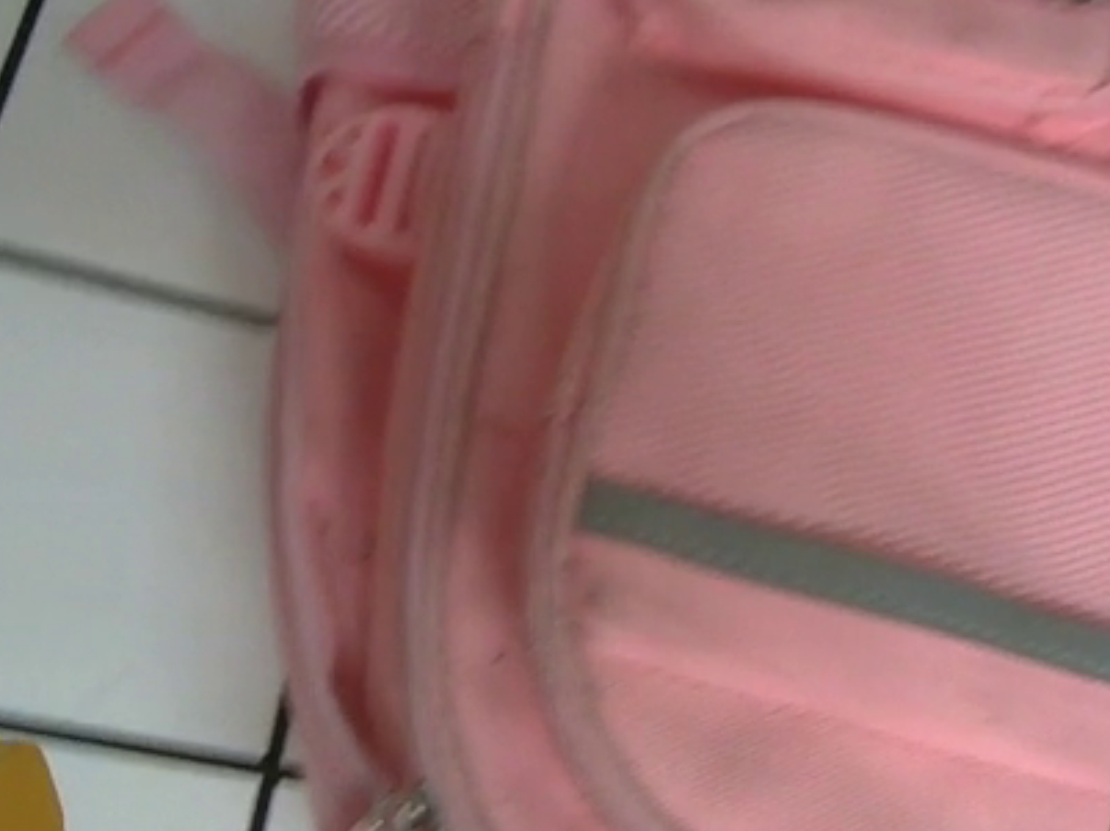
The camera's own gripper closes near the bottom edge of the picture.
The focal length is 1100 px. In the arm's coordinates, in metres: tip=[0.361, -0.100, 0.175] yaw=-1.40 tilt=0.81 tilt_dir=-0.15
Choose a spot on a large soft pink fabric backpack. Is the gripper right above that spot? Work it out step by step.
Large soft pink fabric backpack: at (868, 376)
Going straight down, the gripper lands at: (397, 763)
Gap right in the picture ≈ 0.074 m
Gap up in the picture ≈ 0.066 m
Picture right, in the arm's axes = (cos(yaw), sin(yaw)) = (cos(-1.40), sin(-1.40)) = (0.170, -0.985)
Picture up, in the arm's axes = (-sin(yaw), cos(yaw)) = (0.985, 0.170)
Move = gap right * picture right + gap up * picture up = 0.074 * (0.170, -0.985) + 0.066 * (0.985, 0.170) = (0.078, -0.062) m
New position = tip + move = (0.361, -0.100) + (0.078, -0.062) = (0.439, -0.162) m
Distance to move = sqrt(0.078^2 + (-0.062)^2) = 0.100 m
Lined up (within 0.02 m)? 0.100 >= 0.02, so no
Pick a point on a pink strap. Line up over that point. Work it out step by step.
Pink strap: at (131, 40)
Going straight down, the gripper lands at: (397, 763)
Gap right in the picture ≈ -0.066 m
Gap up in the picture ≈ 0.170 m
Picture right, in the arm's axes = (cos(yaw), sin(yaw)) = (cos(-1.40), sin(-1.40)) = (0.170, -0.985)
Picture up, in the arm's axes = (-sin(yaw), cos(yaw)) = (0.985, 0.170)
Move = gap right * picture right + gap up * picture up = -0.066 * (0.170, -0.985) + 0.170 * (0.985, 0.170) = (0.156, 0.094) m
New position = tip + move = (0.361, -0.100) + (0.156, 0.094) = (0.517, -0.006) m
Distance to move = sqrt(0.156^2 + 0.094^2) = 0.182 m
Already lined up (within 0.02 m)? 0.182 >= 0.02, so no
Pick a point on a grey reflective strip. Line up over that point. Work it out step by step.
Grey reflective strip: at (746, 550)
Going straight down, the gripper lands at: (397, 763)
Gap right in the picture ≈ 0.050 m
Gap up in the picture ≈ 0.034 m
Picture right, in the arm's axes = (cos(yaw), sin(yaw)) = (cos(-1.40), sin(-1.40)) = (0.170, -0.985)
Picture up, in the arm's axes = (-sin(yaw), cos(yaw)) = (0.985, 0.170)
Move = gap right * picture right + gap up * picture up = 0.050 * (0.170, -0.985) + 0.034 * (0.985, 0.170) = (0.042, -0.043) m
New position = tip + move = (0.361, -0.100) + (0.042, -0.043) = (0.403, -0.143) m
Distance to move = sqrt(0.042^2 + (-0.043)^2) = 0.060 m
Already lined up (within 0.02 m)? 0.060 >= 0.02, so no
